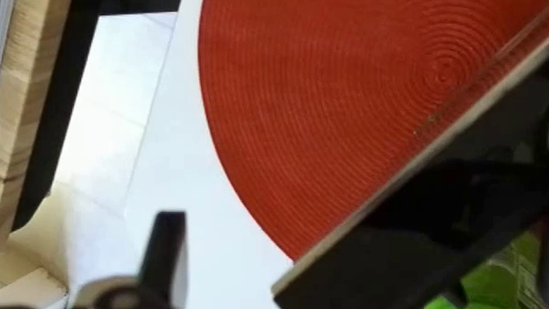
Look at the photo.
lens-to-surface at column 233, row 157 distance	523 millimeters
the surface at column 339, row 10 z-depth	467 millimeters
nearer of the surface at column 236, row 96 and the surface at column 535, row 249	the surface at column 535, row 249
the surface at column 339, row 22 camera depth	469 millimeters
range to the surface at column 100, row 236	1553 millimeters
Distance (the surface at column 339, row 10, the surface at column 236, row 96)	104 millimeters
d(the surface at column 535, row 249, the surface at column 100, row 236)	1284 millimeters
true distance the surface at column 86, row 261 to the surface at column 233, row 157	1182 millimeters
